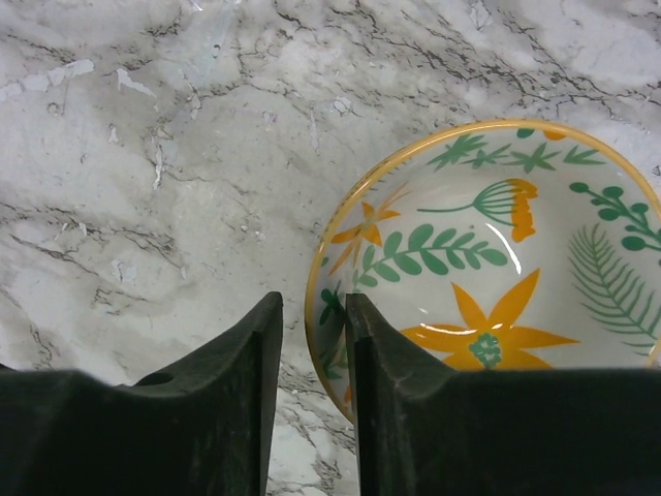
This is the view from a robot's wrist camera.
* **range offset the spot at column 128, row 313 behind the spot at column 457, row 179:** 5.9cm
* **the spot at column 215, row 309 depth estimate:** 21.2cm
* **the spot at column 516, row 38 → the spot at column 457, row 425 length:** 18.7cm
